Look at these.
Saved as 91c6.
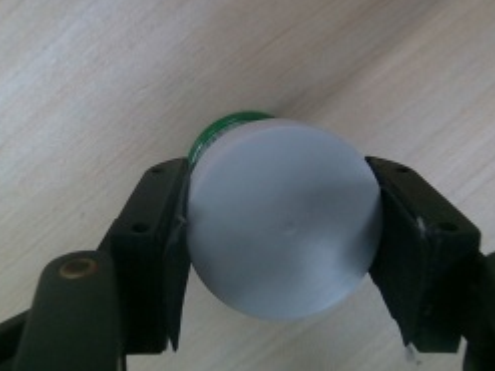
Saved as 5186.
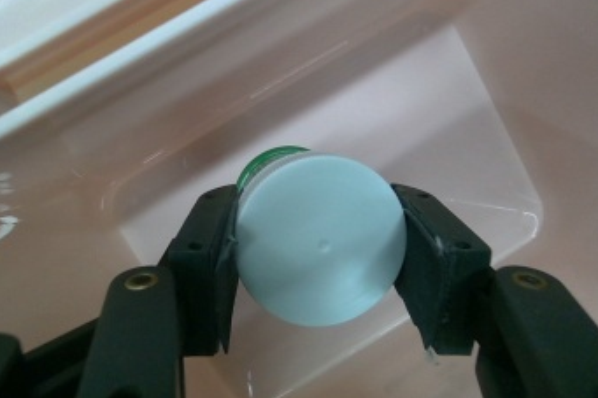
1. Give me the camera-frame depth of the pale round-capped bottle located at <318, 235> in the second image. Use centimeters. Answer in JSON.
{"value_cm": 8.8}
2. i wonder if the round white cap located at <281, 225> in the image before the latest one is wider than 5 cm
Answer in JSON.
{"value": false}
